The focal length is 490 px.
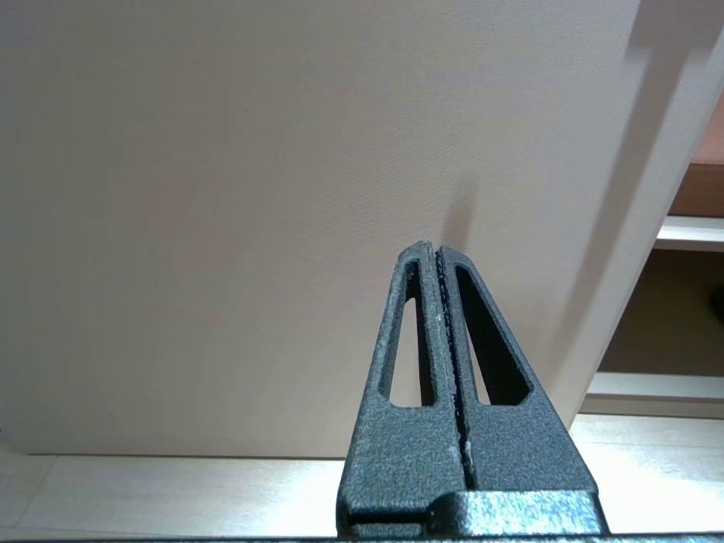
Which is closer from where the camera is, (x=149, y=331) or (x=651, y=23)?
(x=651, y=23)

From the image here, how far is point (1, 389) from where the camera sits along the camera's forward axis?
2.447 feet

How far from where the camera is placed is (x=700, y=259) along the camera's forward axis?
44.69 inches

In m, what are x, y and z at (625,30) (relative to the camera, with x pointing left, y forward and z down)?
(-0.224, 0.404, -0.205)

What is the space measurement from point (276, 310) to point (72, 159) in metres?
0.271

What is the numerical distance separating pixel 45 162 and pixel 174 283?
7.14 inches

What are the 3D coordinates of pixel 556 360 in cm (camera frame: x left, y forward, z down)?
(-26.9, 66.1, 12.4)

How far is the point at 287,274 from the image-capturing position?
58.5cm

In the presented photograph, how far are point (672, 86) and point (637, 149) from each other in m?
0.063

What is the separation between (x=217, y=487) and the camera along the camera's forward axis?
0.803 m

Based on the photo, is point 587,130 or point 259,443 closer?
point 587,130

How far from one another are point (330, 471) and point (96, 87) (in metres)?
0.630

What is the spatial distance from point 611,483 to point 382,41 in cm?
77.8

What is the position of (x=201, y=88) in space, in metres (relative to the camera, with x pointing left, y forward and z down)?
(0.145, 0.455, -0.166)

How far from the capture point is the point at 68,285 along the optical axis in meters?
0.609

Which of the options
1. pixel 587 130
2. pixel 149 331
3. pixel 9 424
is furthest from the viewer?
pixel 9 424

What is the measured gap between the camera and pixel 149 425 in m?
0.789

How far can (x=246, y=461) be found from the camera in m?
0.835

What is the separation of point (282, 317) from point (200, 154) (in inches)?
9.00

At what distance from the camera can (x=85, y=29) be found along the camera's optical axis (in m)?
0.428

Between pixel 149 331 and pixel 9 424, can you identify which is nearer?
pixel 149 331

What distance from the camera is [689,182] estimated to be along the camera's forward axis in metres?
0.636

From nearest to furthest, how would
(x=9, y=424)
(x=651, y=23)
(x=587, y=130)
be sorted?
(x=651, y=23) < (x=587, y=130) < (x=9, y=424)
